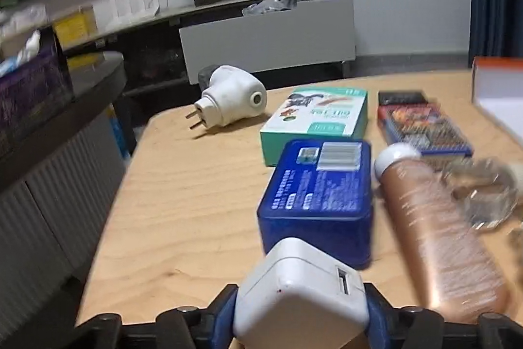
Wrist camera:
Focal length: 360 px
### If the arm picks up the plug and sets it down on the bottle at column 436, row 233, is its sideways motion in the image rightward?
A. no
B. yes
B

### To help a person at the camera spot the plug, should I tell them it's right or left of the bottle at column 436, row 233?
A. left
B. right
A

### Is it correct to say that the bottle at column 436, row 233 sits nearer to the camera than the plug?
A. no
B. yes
B

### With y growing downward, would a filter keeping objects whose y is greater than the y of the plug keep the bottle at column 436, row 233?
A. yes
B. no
A

